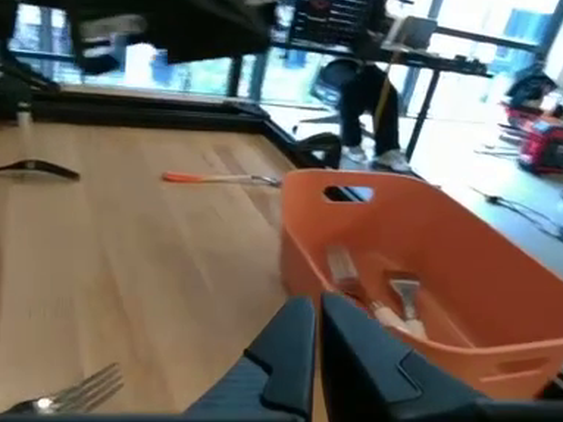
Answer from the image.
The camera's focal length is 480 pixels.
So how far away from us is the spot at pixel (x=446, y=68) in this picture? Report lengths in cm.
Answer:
approx. 288.8 cm
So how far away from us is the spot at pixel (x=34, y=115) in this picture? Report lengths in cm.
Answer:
approx. 57.3 cm
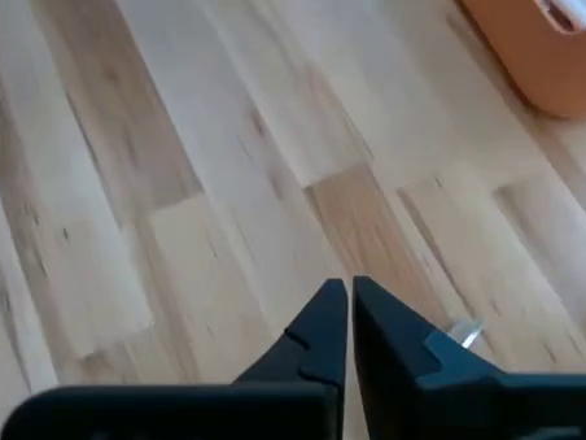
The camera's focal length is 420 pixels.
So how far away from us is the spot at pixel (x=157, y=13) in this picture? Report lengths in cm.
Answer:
approx. 24.7 cm
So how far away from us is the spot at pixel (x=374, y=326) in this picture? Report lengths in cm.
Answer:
approx. 7.7 cm
